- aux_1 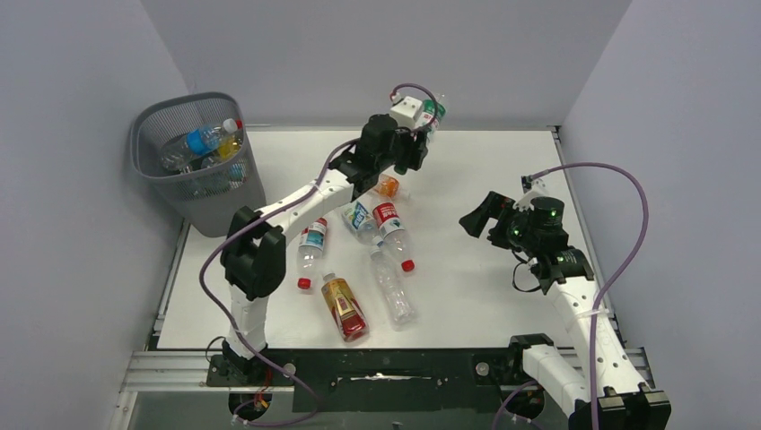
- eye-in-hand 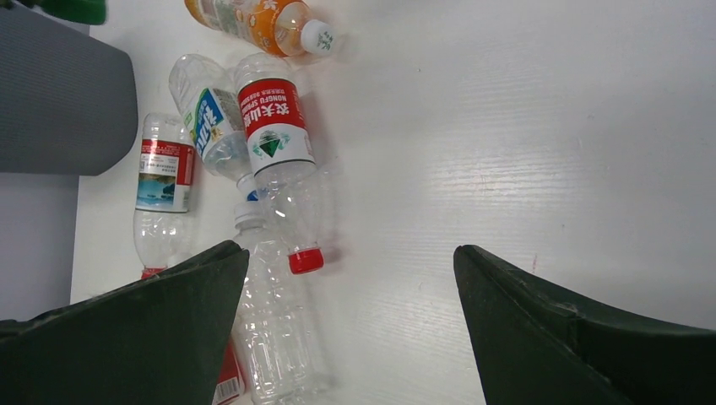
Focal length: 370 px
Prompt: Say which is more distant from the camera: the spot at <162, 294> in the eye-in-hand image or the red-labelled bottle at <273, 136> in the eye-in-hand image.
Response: the red-labelled bottle at <273, 136> in the eye-in-hand image

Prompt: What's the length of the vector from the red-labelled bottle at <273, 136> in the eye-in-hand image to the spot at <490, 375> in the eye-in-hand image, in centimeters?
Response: 28.8 centimeters

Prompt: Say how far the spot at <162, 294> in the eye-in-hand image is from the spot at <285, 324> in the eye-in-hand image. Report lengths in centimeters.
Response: 29.4 centimeters

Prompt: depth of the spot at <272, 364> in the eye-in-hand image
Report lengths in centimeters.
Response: 33.4 centimeters

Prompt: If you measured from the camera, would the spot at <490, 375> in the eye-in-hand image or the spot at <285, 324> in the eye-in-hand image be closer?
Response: the spot at <490, 375> in the eye-in-hand image

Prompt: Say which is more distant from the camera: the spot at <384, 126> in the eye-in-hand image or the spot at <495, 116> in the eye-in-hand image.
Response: the spot at <384, 126> in the eye-in-hand image

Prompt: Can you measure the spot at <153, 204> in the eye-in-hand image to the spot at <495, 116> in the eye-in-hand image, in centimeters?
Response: 40.9 centimeters

